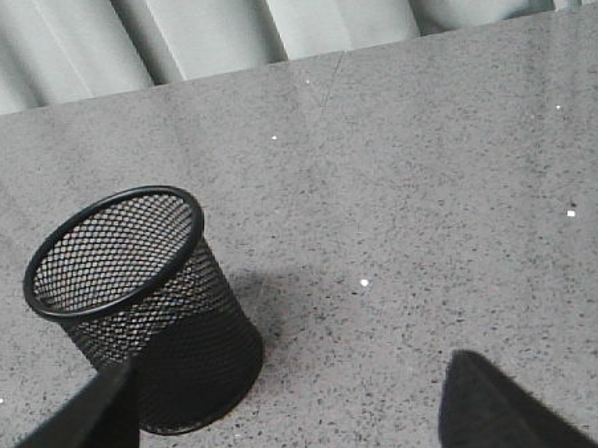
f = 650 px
| the point at (x=529, y=263) camera depth | 34.7 cm |
| farther from lens, the point at (x=43, y=23) or the point at (x=403, y=97) | the point at (x=43, y=23) |
| front-most of the point at (x=383, y=192), the point at (x=381, y=44) | the point at (x=383, y=192) |
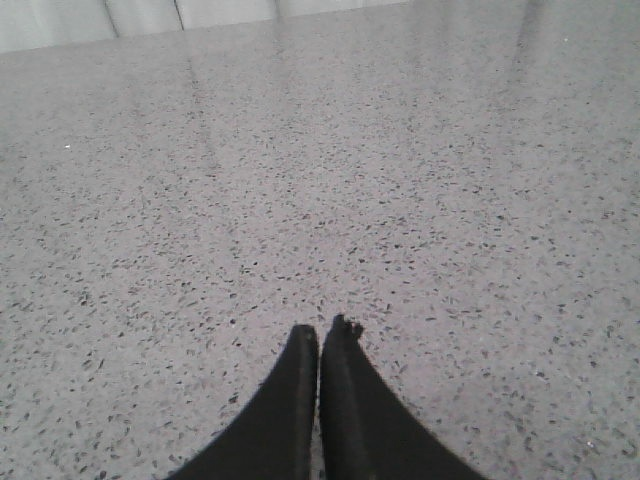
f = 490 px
| the point at (x=229, y=266) camera depth | 21.1 cm |
| farther from lens, the point at (x=156, y=156) or the point at (x=458, y=291) | the point at (x=156, y=156) |
| front-most of the point at (x=220, y=365), the point at (x=514, y=210) | the point at (x=220, y=365) |
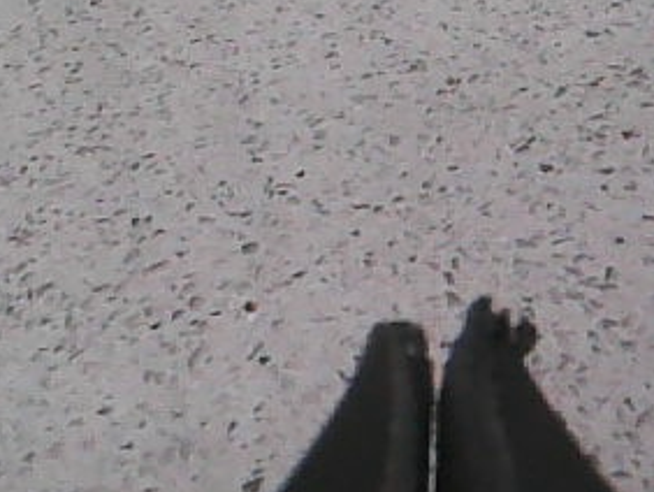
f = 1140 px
| the point at (x=376, y=100) camera depth | 22.5 cm |
| farther from lens, the point at (x=645, y=179) or the point at (x=233, y=3) | the point at (x=233, y=3) |
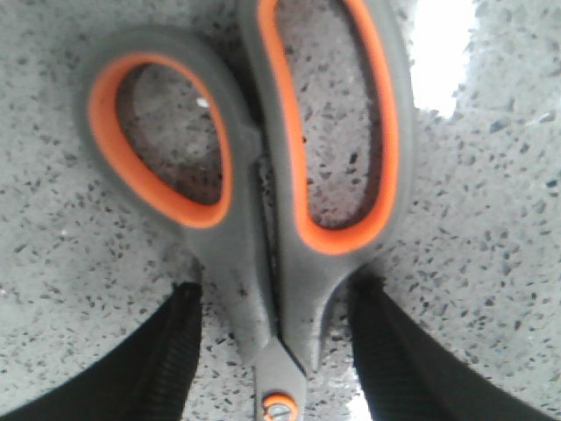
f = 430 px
| the point at (x=477, y=213) camera depth | 11.1 cm |
| farther from lens, the point at (x=64, y=56) or the point at (x=443, y=398) | the point at (x=64, y=56) |
